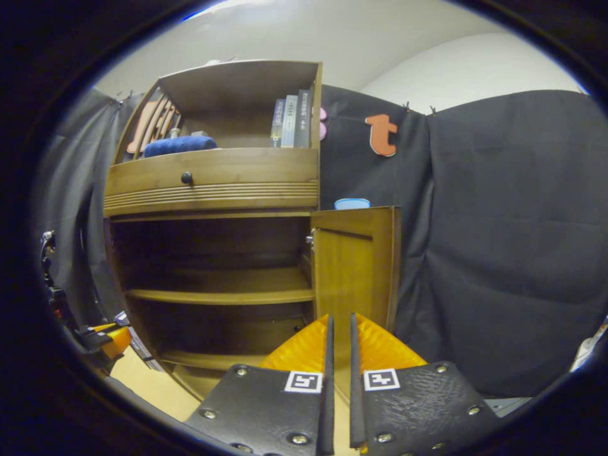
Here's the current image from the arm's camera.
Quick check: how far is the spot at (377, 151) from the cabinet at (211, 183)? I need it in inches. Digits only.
33.3
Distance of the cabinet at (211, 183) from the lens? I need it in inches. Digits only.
15.3
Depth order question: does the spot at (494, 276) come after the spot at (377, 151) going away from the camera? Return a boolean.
False
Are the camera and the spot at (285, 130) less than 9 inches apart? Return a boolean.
False
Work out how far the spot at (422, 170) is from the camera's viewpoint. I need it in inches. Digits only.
37.1
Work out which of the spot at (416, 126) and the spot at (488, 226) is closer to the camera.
spot at (488, 226)
